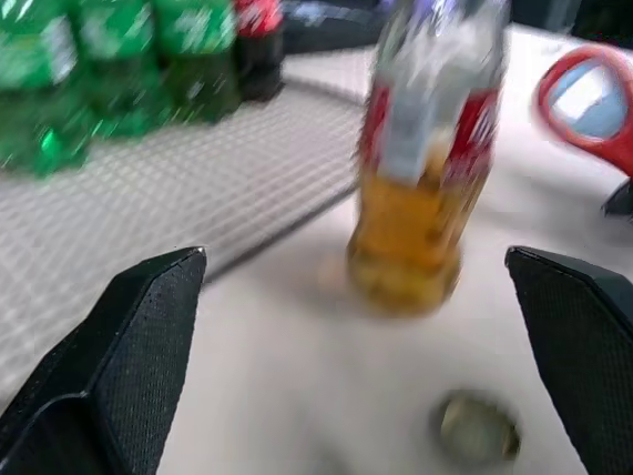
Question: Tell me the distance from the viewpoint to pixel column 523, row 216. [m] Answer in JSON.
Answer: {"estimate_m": 0.266}

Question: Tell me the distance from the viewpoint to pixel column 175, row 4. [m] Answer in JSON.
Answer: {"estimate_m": 0.310}

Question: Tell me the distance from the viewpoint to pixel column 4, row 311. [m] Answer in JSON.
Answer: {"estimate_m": 0.195}

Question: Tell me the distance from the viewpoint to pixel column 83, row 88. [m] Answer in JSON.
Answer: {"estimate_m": 0.301}

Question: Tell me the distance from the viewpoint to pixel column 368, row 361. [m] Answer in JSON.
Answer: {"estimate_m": 0.183}

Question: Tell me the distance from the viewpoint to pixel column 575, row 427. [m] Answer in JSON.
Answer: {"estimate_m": 0.076}

